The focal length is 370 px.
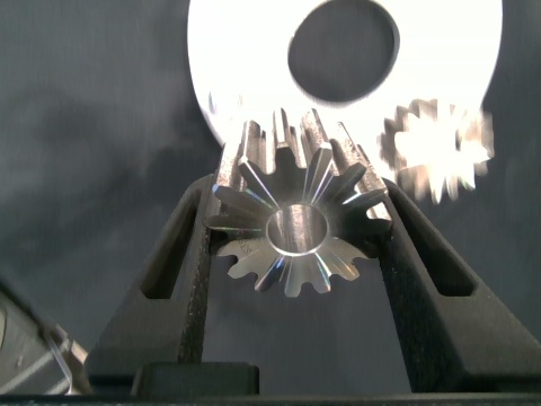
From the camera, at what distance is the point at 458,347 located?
6.7 centimetres

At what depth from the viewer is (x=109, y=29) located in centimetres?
16.2

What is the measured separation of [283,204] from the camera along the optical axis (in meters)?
0.096

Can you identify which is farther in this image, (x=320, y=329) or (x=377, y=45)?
(x=320, y=329)

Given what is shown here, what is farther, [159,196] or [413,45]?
[159,196]

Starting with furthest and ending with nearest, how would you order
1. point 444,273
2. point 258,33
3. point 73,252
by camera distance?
point 73,252, point 258,33, point 444,273

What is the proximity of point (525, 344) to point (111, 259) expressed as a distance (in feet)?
0.655

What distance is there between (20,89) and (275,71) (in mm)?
123

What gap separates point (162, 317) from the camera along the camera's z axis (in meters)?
0.071

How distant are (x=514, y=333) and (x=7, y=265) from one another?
24.6cm

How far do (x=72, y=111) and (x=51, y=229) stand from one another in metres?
0.071

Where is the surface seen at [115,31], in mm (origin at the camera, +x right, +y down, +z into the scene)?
(-71, -78, 163)

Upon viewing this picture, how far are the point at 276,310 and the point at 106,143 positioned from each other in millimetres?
138

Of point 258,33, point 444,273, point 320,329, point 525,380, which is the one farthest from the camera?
point 320,329

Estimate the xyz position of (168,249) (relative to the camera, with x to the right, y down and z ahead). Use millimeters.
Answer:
(-25, 12, 89)

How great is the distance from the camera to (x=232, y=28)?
159mm

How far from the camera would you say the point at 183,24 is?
0.163 meters

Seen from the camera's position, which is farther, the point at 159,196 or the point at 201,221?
the point at 159,196

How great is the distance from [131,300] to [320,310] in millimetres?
173

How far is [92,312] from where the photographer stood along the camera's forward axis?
0.225 m

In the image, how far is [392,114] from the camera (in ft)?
0.557

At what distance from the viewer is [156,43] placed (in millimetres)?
165

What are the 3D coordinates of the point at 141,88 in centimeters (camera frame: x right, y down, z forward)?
(-6.2, -5.5, 17.3)
